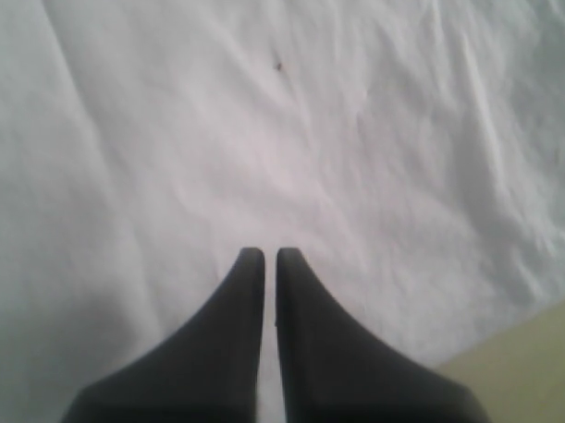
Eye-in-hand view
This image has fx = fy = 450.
1. Compute the depth of the spot at pixel (x=34, y=67) in camera coordinates. Answer in a sentence.
The camera is separated from the spot at pixel (x=34, y=67) by 5.3 inches.
2. Say the depth of the spot at pixel (x=395, y=83). Answer in a sentence.
Judging by eye, the spot at pixel (x=395, y=83) is 7.3 inches from the camera.
3. How much further from the camera does the spot at pixel (x=486, y=294) appear to be than the spot at pixel (x=49, y=115)? Answer in a sentence.
From the viewpoint, the spot at pixel (x=486, y=294) is farther than the spot at pixel (x=49, y=115) by approximately 3.0 inches.
